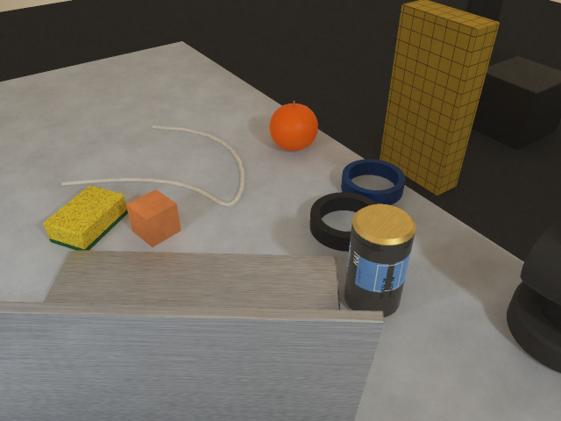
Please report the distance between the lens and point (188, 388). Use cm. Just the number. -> 38.6
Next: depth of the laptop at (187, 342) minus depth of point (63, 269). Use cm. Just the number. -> -29.6
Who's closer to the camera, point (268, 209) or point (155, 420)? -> point (155, 420)
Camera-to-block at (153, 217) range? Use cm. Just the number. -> 65.0
